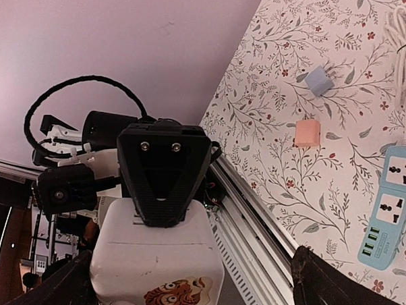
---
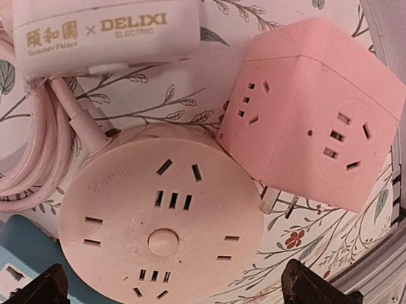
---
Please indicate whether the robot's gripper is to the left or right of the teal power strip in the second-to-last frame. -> left
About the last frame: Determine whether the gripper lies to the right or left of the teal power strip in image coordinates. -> right
